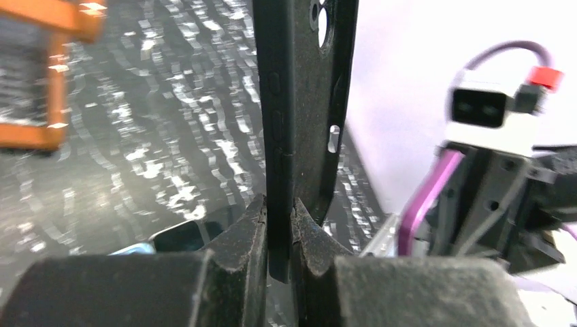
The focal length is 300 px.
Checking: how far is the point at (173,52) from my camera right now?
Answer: 44.7 cm
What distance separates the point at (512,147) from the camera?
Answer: 22.5 cm
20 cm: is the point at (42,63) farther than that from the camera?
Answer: yes
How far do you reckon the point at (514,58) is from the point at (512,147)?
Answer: 47.4 cm
